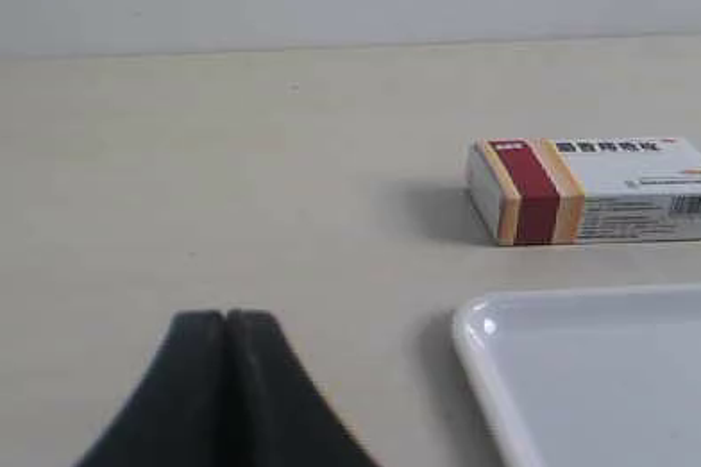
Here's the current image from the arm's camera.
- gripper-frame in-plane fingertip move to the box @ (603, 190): Right: 7.8 inches, down: 4.6 inches.
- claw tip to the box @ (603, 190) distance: 15.8 inches.
